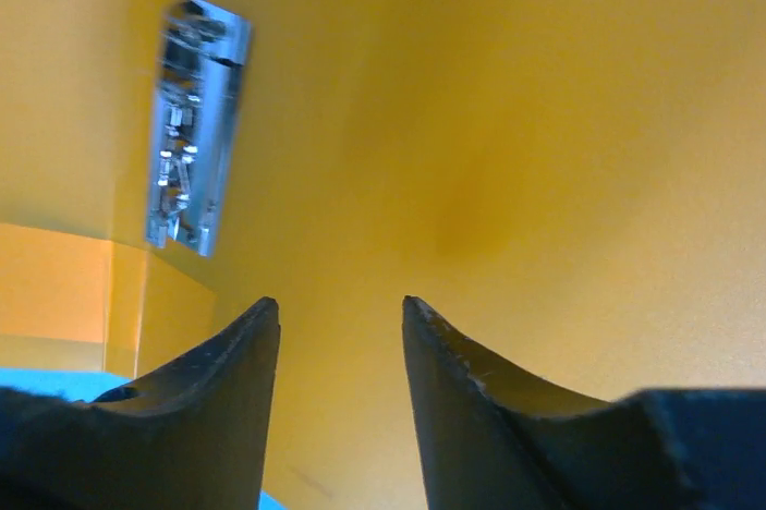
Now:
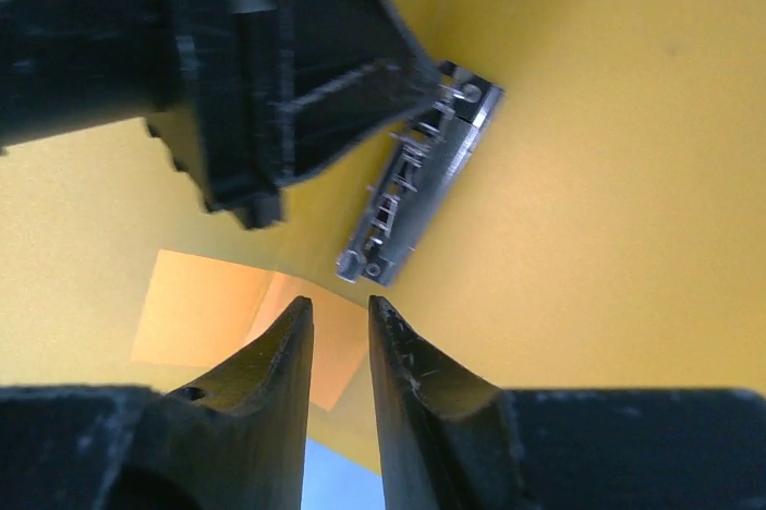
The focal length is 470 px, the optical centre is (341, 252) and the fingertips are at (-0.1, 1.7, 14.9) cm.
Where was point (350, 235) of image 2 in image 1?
[147, 197]
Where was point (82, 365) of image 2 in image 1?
out of view
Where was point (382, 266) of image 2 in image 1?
[195, 232]
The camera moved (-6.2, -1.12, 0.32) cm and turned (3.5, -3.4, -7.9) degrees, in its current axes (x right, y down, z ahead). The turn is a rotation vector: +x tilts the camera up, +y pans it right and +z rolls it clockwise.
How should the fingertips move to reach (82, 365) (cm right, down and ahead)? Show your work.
Same point in image 1: out of view, so can't triangulate
Depth ~ 28.4 cm
Right of the camera ~ -15.8 cm
Down from the camera ~ 6.9 cm
From the fingertips = (right, down, depth) - fingertips = (-15.8, 6.9, 28.4) - (-0.1, 1.7, 14.9) = (-15.7, 5.2, 13.5) cm
Between the fingers? no
